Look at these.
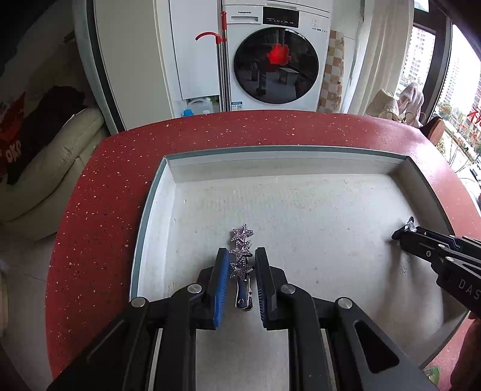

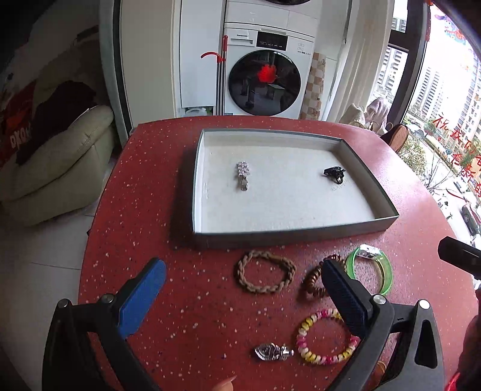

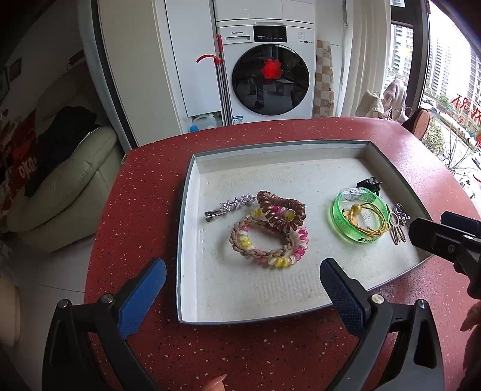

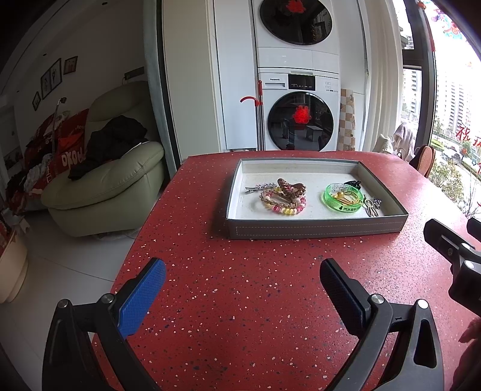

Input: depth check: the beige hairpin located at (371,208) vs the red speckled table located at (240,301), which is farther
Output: It would be the beige hairpin.
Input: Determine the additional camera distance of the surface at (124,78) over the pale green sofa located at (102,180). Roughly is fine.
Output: I'd say 22 in.
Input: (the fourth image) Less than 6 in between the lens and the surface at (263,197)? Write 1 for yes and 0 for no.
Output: 0
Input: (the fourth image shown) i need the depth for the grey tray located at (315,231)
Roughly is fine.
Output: The grey tray located at (315,231) sits about 9 in away.
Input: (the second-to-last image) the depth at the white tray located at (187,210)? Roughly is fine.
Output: It's 8 in away.
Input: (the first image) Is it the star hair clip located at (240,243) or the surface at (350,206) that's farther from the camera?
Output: The surface at (350,206) is deeper.
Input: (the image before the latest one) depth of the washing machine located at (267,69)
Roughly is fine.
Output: 35 in.
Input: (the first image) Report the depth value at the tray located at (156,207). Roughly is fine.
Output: That's 5 in.
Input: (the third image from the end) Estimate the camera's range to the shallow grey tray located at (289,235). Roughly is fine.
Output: I'd say 7 in.
